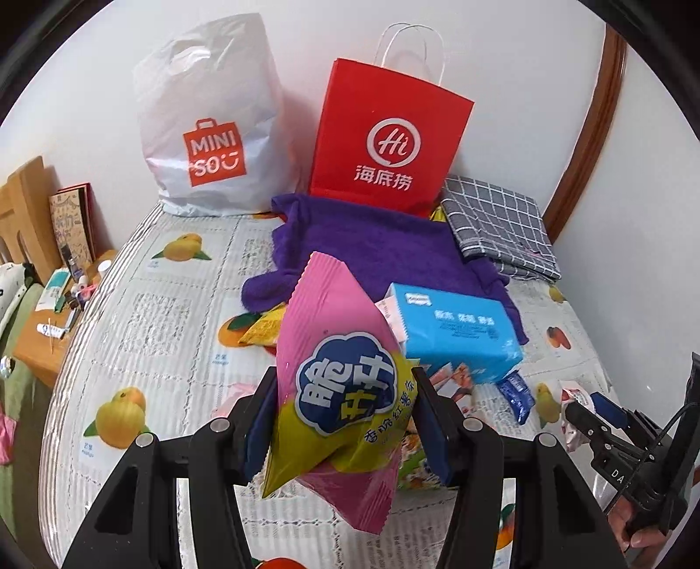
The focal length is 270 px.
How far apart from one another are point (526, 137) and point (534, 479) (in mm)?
714

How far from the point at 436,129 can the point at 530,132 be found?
354 mm

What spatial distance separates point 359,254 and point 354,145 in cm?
16.8

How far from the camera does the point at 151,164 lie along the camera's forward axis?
291 millimetres

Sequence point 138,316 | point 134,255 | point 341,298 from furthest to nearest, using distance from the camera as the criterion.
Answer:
1. point 134,255
2. point 138,316
3. point 341,298

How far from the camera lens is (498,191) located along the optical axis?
0.518m

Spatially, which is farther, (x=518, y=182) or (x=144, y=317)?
(x=518, y=182)

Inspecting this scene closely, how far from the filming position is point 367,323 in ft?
0.311

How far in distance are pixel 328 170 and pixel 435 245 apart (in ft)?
0.731

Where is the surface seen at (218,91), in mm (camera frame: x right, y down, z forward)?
(-156, -261, 224)

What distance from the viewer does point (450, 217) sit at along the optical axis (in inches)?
17.29

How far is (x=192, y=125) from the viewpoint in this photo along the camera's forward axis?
0.850ft

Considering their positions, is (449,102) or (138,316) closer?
(138,316)

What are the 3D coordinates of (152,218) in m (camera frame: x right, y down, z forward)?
(-0.322, -0.144, 0.349)

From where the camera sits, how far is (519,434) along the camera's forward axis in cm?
23.2

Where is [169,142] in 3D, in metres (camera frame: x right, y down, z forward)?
(-0.252, -0.232, 0.272)

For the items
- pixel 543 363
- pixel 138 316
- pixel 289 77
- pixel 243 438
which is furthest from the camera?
pixel 289 77

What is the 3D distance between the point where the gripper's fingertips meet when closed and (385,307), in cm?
13.1

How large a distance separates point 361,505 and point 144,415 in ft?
0.646

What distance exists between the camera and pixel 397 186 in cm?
41.0

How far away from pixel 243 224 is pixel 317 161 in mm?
149

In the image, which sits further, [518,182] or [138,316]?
[518,182]

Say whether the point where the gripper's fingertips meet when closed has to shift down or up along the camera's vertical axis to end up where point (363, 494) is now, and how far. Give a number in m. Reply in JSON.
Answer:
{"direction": "down", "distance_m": 0.044}

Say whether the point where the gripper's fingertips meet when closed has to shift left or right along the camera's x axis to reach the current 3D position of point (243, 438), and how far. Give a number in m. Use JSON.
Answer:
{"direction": "left", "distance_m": 0.030}

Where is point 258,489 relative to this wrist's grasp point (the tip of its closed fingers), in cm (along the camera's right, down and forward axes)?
(-6.5, 10.5, 2.9)

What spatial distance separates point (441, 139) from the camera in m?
0.347

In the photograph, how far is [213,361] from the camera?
0.226m
